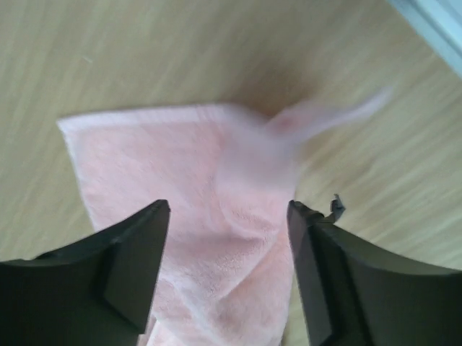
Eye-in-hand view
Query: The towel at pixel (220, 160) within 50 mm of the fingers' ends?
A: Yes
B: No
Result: B
